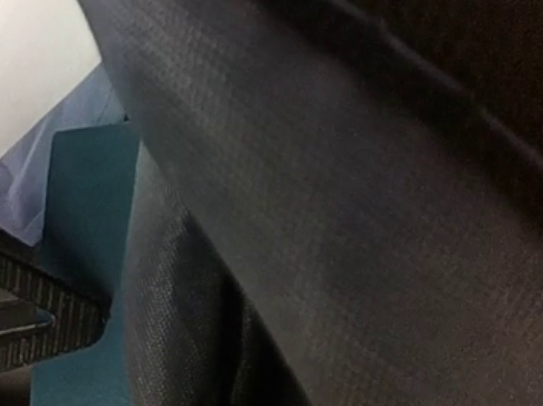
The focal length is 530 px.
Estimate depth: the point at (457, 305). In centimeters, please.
6.9

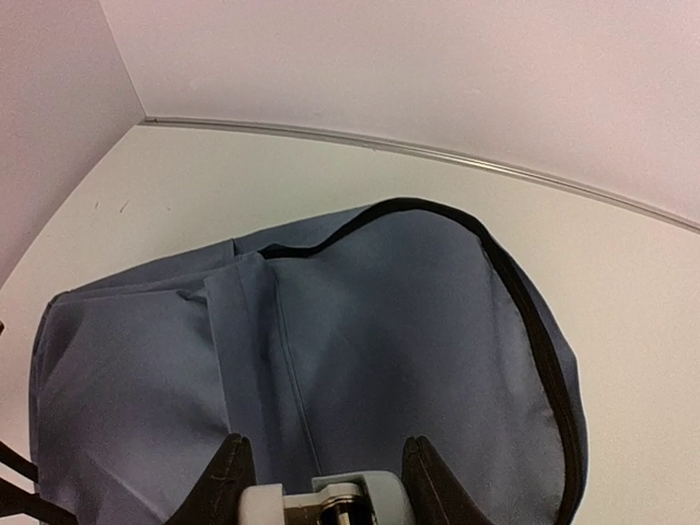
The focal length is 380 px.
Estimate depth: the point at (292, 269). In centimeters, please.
35.4

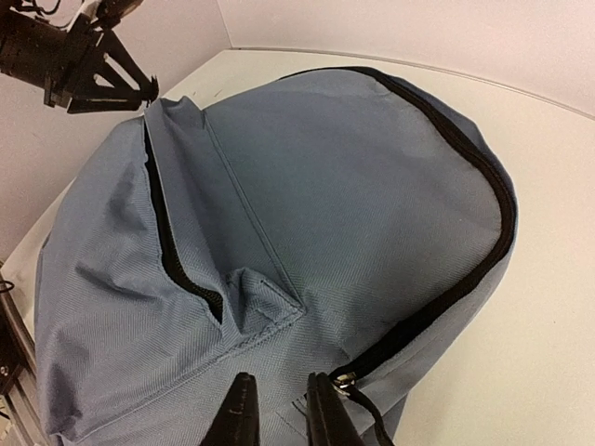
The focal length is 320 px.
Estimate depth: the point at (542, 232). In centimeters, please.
27.0

